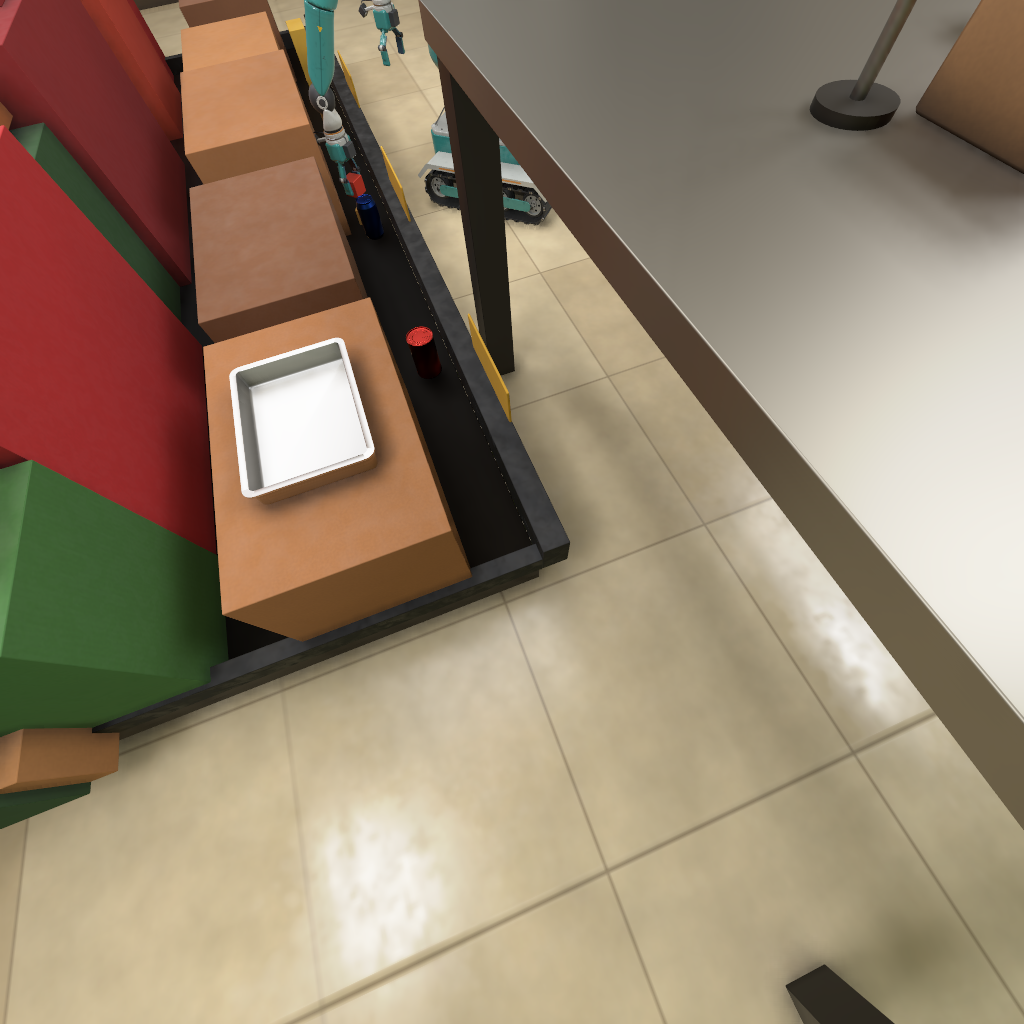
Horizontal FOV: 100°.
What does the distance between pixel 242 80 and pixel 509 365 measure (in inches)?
51.78

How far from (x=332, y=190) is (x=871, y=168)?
1.55 m

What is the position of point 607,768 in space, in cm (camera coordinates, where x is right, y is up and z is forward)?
(19.7, -52.8, 87.9)

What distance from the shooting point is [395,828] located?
855 millimetres

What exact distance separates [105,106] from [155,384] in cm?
107.6

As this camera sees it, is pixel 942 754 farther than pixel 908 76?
Yes

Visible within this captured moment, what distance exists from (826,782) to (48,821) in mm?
1598

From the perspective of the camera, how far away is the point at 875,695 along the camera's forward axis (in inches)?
35.83

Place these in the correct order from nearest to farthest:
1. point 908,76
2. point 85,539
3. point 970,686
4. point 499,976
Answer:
point 970,686 → point 908,76 → point 85,539 → point 499,976

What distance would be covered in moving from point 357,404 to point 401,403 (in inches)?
3.30

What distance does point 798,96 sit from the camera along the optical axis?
49.5 cm

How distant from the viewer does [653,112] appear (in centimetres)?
49.8

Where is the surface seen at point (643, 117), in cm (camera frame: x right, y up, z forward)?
(15.2, 45.6, 49.4)

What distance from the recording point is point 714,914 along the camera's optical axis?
771 millimetres

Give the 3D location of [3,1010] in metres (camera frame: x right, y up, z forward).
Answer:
(-0.914, -0.896, 0.768)

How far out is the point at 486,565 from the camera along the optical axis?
89.8 cm

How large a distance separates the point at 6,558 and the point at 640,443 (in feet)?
4.11

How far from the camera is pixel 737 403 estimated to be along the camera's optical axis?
32.7cm

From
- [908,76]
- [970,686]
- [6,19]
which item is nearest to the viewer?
[970,686]

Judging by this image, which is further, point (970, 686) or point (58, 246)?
point (58, 246)

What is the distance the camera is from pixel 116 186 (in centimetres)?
121.1

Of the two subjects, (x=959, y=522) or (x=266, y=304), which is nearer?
(x=959, y=522)

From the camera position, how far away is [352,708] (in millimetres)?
957
